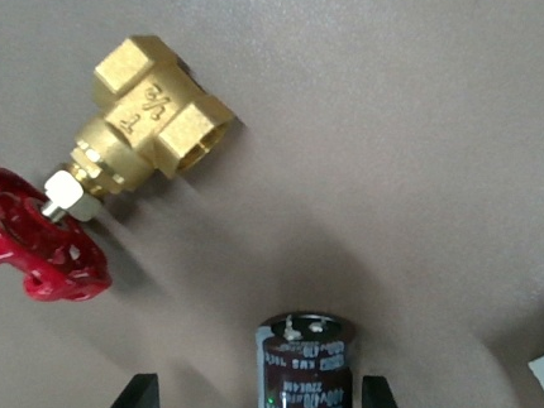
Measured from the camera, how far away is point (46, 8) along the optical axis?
0.527ft

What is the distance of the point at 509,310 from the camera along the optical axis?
150 millimetres

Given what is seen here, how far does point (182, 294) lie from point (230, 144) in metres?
0.05

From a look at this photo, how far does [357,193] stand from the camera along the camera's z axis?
0.502 feet

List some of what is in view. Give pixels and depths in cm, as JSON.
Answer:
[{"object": "brass valve", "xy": [154, 110], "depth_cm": 13.6}, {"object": "electrolytic capacitor", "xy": [306, 402], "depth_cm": 13.6}]

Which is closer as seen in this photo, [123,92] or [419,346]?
[123,92]

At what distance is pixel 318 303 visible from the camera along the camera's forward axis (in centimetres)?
16.0

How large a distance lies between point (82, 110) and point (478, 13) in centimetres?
12.5

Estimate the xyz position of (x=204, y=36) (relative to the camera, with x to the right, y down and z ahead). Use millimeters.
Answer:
(-21, -51, 154)

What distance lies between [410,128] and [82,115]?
0.344ft

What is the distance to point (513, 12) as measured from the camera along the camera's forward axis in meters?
0.14

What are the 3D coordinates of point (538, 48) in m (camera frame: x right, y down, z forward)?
(0.076, -0.044, 0.139)

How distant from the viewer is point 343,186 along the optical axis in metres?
0.15

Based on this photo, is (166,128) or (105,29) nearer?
(166,128)

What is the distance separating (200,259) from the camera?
165mm

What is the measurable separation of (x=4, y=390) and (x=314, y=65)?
0.17m

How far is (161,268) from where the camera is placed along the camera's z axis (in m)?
0.17
